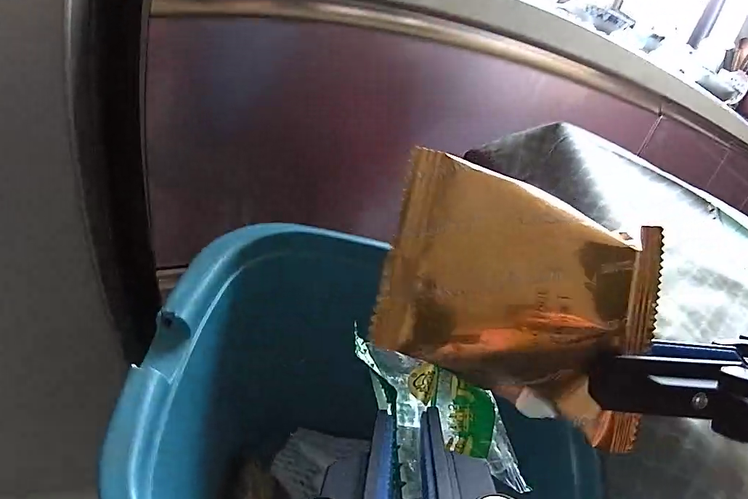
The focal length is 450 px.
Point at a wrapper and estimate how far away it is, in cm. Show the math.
Pixel: (501, 287)
Edge pixels: (492, 387), (557, 199)
Apparent span = √((557 − 492)² + (387 − 199)²) = 199 px
Physical span ≈ 6.5 cm
Depth = focal length × physical span / apparent span = 450 × 6.5 / 199 = 14.7 cm
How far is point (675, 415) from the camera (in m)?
0.124
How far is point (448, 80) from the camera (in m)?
0.440
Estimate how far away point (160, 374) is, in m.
0.162
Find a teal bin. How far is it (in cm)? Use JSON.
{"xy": [251, 359], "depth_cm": 26.5}
